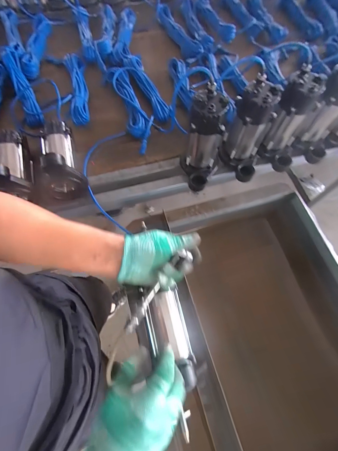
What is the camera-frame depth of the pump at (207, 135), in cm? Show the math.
Opposite edges: (214, 83), (192, 191)
Actual size parallel to the image plane ≈ 30.8 cm
Size in pixels = √((214 - 192)² + (191 - 83)²) = 110 px
Focal length ≈ 220 px
Depth = focal length × actual size / size in pixels = 220 × 30.8 / 110 = 61.6 cm
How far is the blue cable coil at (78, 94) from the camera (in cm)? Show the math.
Opposite edges: (73, 53), (82, 125)
Actual size parallel to the image plane ≈ 27.3 cm
Size in pixels = √((82 - 73)² + (125 - 53)²) = 73 px
Depth = focal length × actual size / size in pixels = 220 × 27.3 / 73 = 82.3 cm
